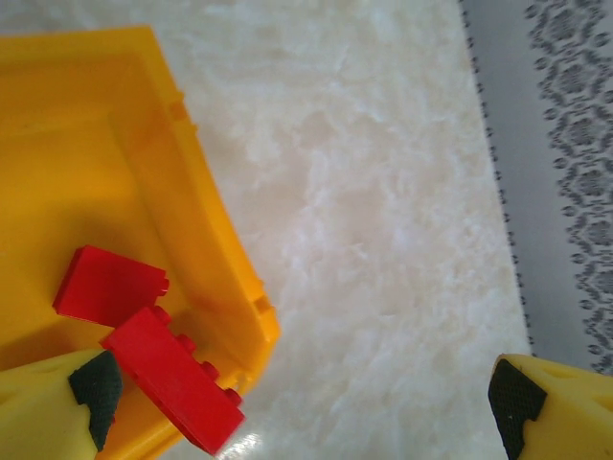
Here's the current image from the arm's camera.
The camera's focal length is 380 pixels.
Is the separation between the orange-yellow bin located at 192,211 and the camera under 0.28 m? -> Yes
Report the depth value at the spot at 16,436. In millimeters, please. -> 63
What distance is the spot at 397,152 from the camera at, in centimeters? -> 35
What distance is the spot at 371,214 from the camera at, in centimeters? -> 32
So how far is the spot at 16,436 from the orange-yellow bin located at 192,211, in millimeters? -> 113
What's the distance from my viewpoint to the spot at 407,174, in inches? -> 14
